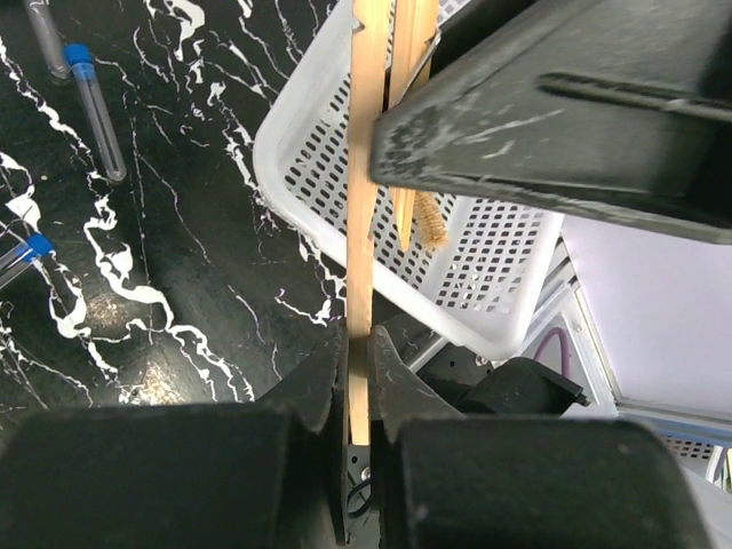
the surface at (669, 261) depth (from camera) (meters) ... 0.512
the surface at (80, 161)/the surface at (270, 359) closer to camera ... surface at (80, 161)
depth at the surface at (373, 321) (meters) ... 0.418
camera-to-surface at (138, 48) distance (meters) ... 0.318
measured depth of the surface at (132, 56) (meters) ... 0.315
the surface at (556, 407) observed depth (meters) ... 0.322
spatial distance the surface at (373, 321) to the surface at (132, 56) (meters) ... 0.283
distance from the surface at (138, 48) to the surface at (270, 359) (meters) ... 0.250
